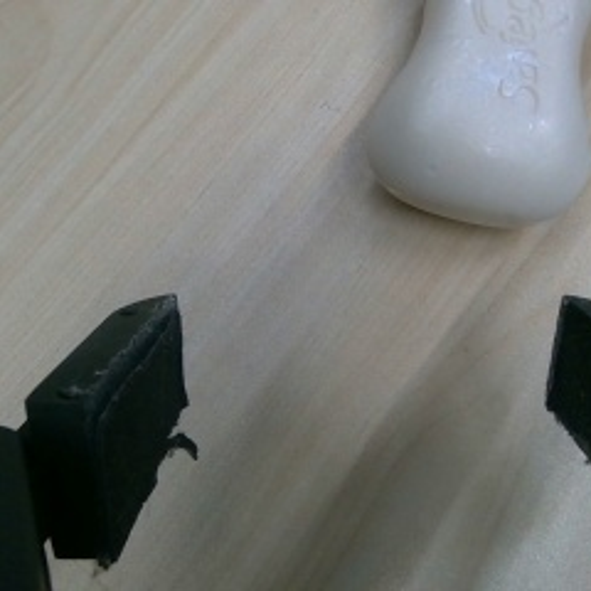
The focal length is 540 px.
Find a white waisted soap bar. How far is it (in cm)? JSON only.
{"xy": [478, 126], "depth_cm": 11.5}
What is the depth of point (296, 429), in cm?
13.1
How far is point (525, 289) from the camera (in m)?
0.14
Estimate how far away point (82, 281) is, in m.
0.14
